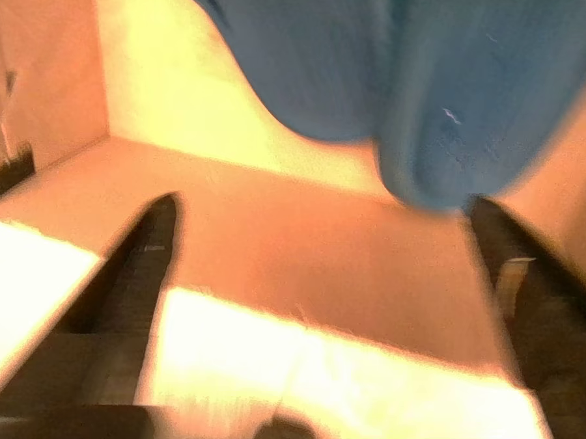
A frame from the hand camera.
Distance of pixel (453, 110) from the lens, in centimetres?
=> Approximately 24.2 centimetres.
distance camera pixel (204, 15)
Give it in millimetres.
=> 270 millimetres.
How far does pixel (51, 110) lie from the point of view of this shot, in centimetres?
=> Roughly 27.7 centimetres from the viewpoint.
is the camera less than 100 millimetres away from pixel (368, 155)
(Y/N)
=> N.
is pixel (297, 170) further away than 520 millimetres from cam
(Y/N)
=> N.
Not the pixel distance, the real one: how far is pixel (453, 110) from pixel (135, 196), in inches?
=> 8.0 inches or so.
